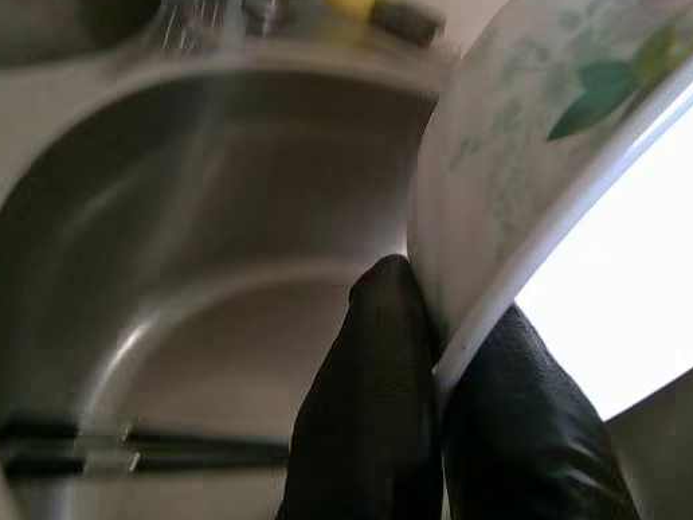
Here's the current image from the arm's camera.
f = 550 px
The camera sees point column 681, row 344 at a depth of 17.5 centimetres.
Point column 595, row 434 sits 6.0 centimetres from the camera.
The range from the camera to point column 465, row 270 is 6.7 centimetres.
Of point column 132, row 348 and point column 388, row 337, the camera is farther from point column 132, row 348.
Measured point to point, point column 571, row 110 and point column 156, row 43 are 27.5 centimetres apart.
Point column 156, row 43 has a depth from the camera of 28.6 centimetres.
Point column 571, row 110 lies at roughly 6.1 centimetres from the camera.
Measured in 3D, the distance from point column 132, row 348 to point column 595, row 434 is 26.7 centimetres.
